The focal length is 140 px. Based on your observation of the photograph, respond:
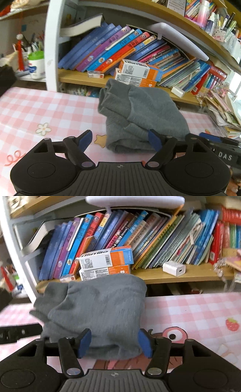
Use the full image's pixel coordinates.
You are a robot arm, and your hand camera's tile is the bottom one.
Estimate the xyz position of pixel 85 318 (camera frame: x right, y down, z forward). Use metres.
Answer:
(-0.059, 0.041, 0.227)

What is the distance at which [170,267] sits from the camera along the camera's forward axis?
34.1cm

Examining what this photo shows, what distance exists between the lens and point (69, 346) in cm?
7.7

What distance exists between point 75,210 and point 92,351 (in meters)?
0.548

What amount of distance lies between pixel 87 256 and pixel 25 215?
29.4 cm

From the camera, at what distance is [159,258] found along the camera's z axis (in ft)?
1.252

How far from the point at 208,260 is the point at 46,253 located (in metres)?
0.558

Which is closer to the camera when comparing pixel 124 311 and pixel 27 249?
pixel 124 311

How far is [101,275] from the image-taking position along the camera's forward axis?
1.240ft

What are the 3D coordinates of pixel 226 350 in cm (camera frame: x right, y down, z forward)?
(19.0, 9.7, 17.6)

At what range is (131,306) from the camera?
8.70 inches

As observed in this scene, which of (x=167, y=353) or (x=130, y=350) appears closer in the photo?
(x=167, y=353)

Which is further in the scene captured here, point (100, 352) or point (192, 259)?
point (192, 259)

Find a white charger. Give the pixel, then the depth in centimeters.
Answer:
(173, 269), 33.3 centimeters

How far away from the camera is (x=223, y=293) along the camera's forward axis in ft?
1.001

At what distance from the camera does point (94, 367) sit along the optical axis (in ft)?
0.671

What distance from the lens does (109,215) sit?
33.9cm

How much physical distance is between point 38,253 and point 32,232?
0.365 ft
